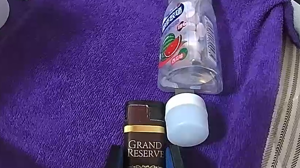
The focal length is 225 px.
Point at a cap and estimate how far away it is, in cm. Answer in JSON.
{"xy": [185, 120], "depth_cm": 11.3}
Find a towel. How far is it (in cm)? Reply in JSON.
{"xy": [66, 74], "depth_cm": 14.9}
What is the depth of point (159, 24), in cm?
16.3
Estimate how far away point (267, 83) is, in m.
0.11
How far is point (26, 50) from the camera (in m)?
0.16
